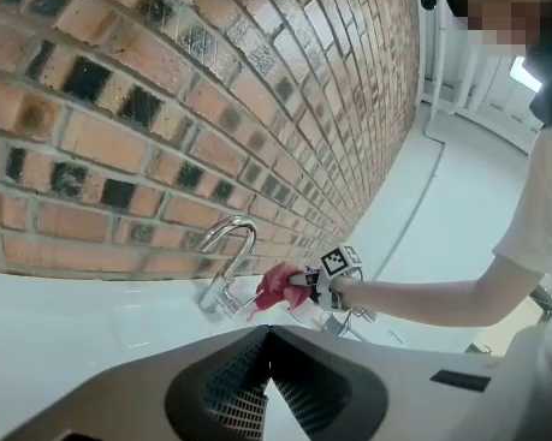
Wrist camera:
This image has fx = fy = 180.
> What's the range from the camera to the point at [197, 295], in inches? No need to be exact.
It's roughly 16 inches from the lens.
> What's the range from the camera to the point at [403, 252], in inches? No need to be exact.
It's roughly 53 inches from the lens.
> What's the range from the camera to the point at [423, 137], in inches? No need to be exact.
It's roughly 55 inches from the lens.
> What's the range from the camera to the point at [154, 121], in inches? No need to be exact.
It's roughly 8 inches from the lens.
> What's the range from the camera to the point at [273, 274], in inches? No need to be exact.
It's roughly 20 inches from the lens.
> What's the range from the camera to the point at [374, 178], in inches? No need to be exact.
It's roughly 47 inches from the lens.
